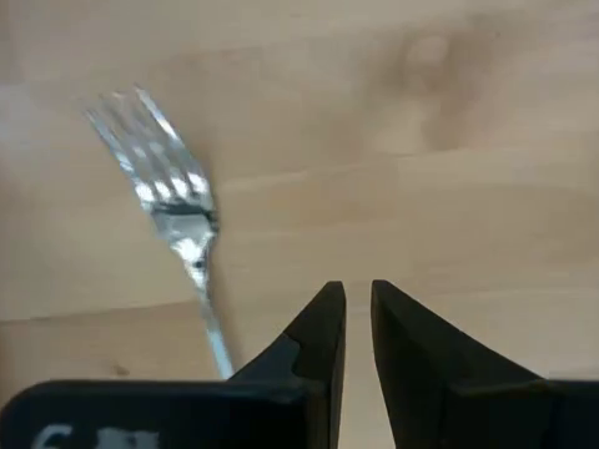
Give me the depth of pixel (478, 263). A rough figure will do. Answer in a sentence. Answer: Pixel (478, 263) has a depth from the camera of 17 cm.
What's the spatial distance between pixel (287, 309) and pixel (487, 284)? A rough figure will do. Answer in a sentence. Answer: A string stretched from pixel (287, 309) to pixel (487, 284) would measure 9 cm.
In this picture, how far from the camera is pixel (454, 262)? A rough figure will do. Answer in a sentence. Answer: The estimated depth of pixel (454, 262) from the camera is 17 cm.
